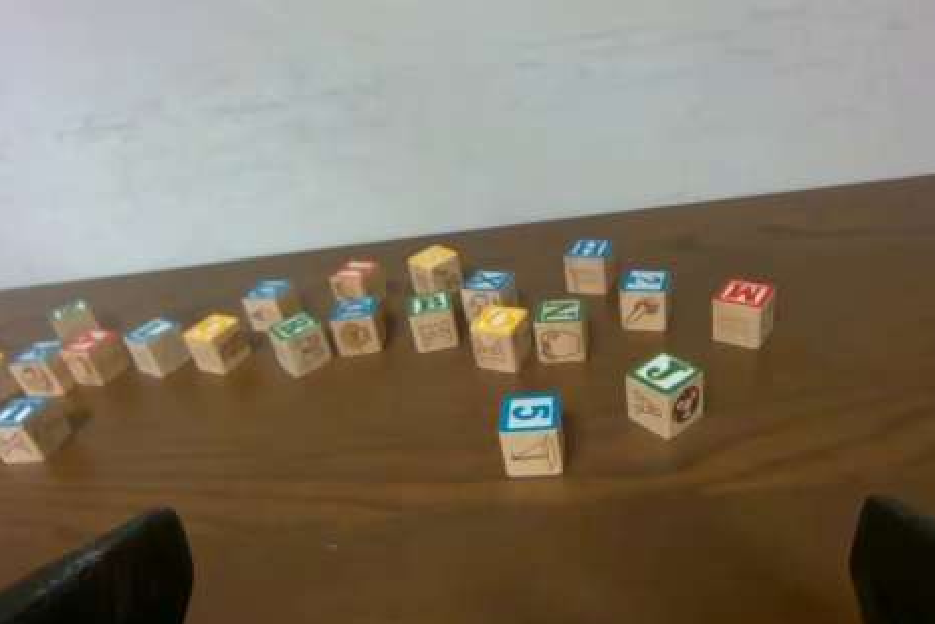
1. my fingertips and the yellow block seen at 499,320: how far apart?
About 321 millimetres.
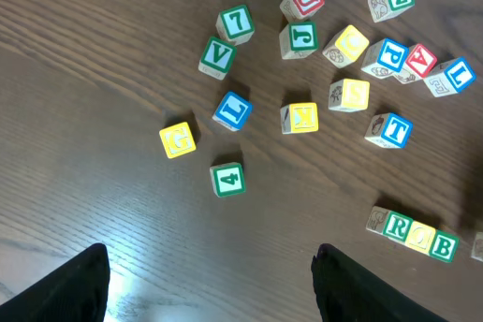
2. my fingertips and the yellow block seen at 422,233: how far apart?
About 343 millimetres.
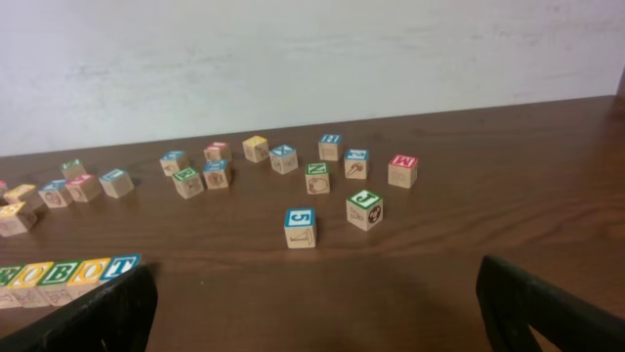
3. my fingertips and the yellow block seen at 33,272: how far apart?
About 349 millimetres.
